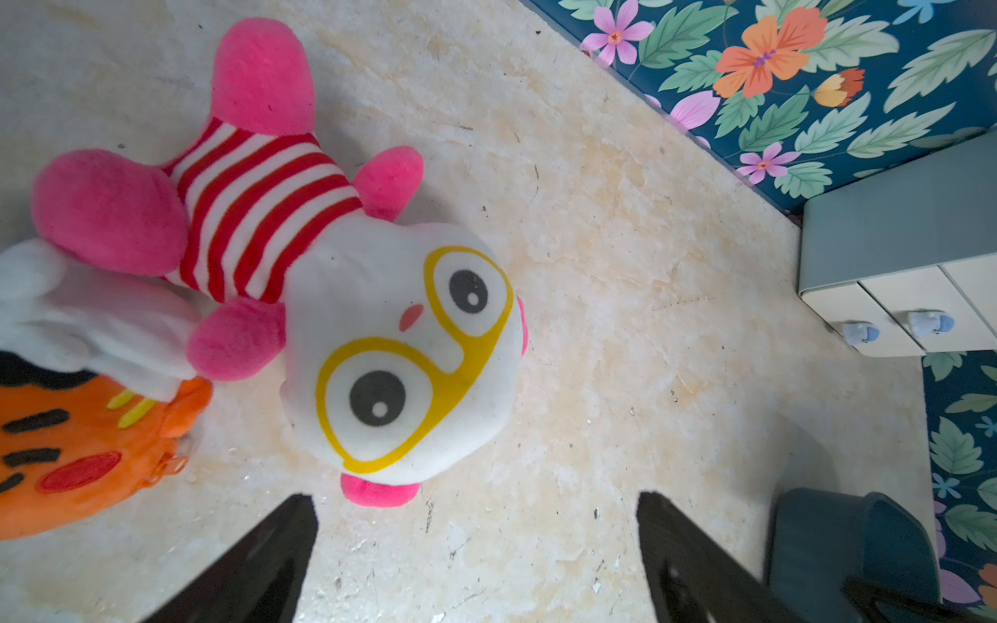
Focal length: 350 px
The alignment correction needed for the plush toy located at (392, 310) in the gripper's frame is 1.4 inches to the left and 1.1 inches up.
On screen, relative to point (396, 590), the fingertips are higher.
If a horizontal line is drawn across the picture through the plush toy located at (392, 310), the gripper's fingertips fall below it.
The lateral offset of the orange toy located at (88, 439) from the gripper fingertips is 5.4 inches to the left.
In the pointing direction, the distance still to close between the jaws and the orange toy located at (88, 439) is 1.1 inches.
